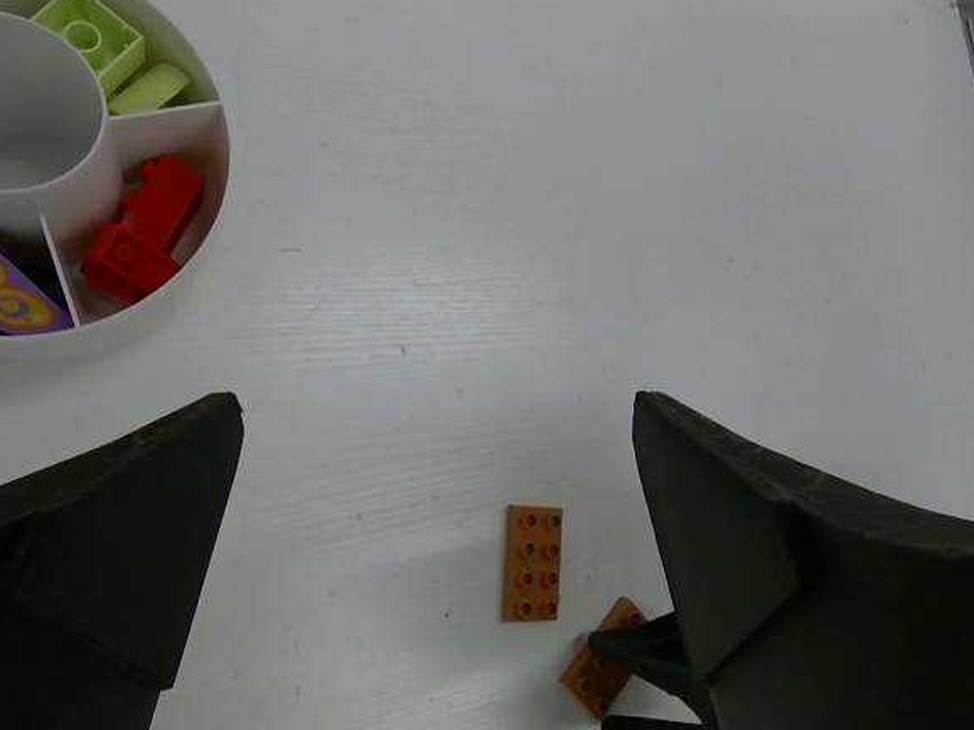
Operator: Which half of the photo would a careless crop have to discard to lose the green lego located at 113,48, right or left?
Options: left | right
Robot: left
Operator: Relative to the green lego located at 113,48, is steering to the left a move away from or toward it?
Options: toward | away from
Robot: toward
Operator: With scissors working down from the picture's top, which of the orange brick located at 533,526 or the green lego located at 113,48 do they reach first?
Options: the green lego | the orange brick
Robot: the green lego
